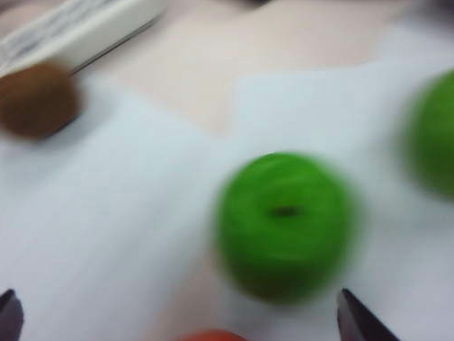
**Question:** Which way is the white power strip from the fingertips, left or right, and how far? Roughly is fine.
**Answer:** left 81 millimeters

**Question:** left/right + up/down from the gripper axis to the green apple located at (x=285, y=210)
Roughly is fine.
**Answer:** right 41 millimeters, down 55 millimeters

